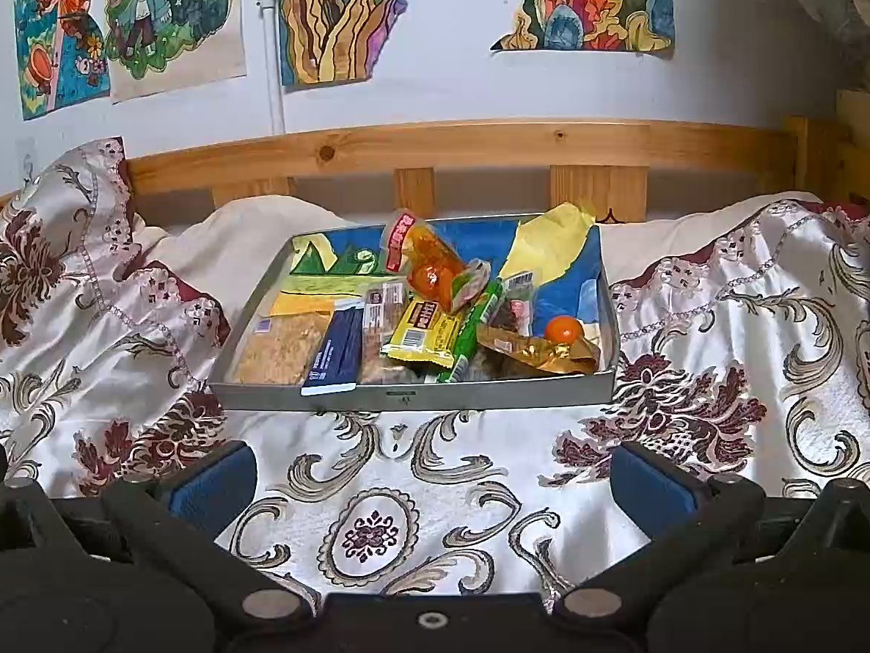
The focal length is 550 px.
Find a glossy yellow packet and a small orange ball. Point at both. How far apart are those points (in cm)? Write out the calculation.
Glossy yellow packet: at (425, 335), depth ≈ 44.1 cm
Small orange ball: at (563, 329), depth ≈ 44.0 cm
Difference across the image ≈ 11.3 cm
Depth difference = 44.1 - 44.0 = 0.1 cm
Straight-line distance = √(difference across the image² + depth difference²) = √(11.3² + 0.1²) = 11.3 cm
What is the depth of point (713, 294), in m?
0.446
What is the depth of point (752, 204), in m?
0.497
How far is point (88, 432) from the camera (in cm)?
38.1
